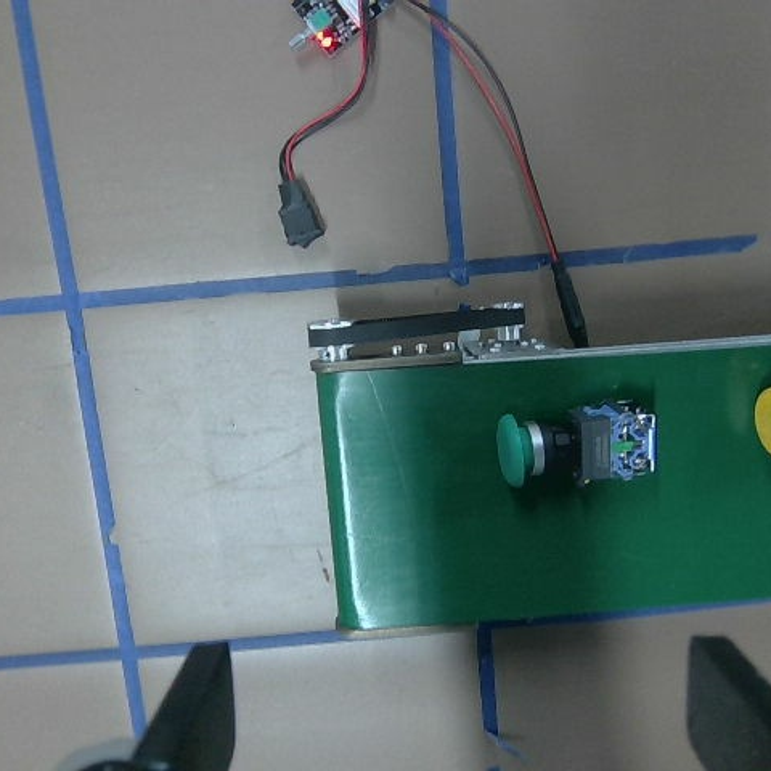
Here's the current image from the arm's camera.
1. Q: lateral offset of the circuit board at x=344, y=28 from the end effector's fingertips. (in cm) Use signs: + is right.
-4.5
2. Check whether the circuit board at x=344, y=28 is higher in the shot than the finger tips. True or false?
True
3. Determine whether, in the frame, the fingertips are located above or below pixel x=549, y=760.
Above
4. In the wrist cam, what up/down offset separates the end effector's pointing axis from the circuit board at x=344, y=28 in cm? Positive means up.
23.3
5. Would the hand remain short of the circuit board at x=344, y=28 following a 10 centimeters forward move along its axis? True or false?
True
